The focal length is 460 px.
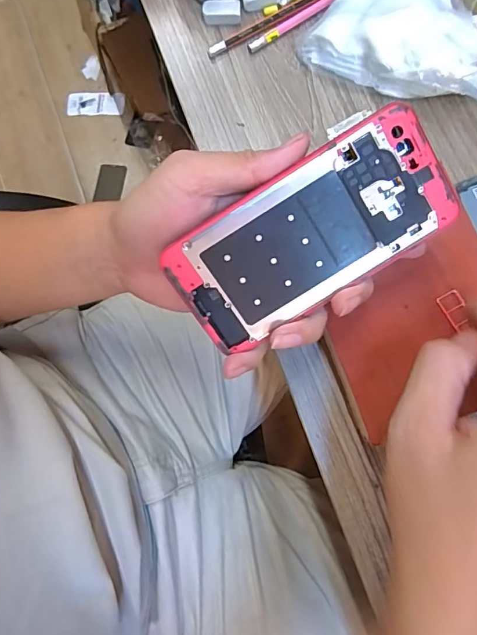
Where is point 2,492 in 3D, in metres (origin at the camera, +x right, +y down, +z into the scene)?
(-0.141, 0.104, 0.304)

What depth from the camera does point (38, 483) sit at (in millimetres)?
319

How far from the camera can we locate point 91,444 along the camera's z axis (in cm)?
36.2

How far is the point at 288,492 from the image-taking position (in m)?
0.505

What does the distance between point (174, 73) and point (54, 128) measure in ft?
3.325

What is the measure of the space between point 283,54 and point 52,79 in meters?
1.187

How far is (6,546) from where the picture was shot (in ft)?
0.957

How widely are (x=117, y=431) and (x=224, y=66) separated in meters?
0.323

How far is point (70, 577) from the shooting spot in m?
0.301

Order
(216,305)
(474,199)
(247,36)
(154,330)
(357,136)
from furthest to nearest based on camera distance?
(154,330) → (247,36) → (474,199) → (216,305) → (357,136)

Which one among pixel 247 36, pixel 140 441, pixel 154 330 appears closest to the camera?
pixel 247 36

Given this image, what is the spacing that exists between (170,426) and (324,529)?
0.193 metres

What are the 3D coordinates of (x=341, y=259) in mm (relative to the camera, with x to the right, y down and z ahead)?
(57, -33, 244)

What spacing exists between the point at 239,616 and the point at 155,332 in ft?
0.857

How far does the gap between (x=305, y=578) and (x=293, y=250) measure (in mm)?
351

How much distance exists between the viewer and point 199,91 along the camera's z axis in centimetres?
36.8

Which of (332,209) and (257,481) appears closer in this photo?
(332,209)

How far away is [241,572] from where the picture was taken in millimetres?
440

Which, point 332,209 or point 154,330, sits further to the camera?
point 154,330

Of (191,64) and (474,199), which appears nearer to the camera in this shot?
(474,199)

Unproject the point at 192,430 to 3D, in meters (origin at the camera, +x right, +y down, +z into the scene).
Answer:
(-0.041, 0.106, 0.461)

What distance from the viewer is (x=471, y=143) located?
0.333 meters

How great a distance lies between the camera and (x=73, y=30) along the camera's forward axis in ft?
4.044
